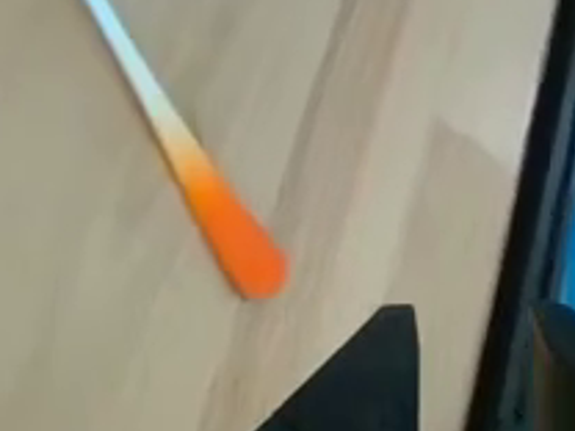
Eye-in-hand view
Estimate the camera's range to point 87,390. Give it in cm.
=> ~21.8 cm.
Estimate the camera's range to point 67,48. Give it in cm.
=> ~22.5 cm.
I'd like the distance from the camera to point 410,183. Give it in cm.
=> ~29.0 cm.
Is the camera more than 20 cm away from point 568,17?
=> Yes.
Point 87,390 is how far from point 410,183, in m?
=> ~0.125 m.
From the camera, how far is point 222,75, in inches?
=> ~9.9 in.
